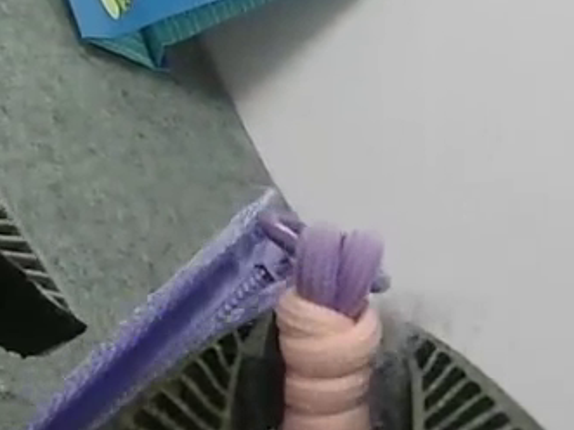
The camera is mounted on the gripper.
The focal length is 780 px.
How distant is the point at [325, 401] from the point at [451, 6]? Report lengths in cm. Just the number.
50.3

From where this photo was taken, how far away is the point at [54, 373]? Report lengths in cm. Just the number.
39.2

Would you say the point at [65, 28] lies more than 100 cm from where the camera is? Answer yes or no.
No

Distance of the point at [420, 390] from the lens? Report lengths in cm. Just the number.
10.2

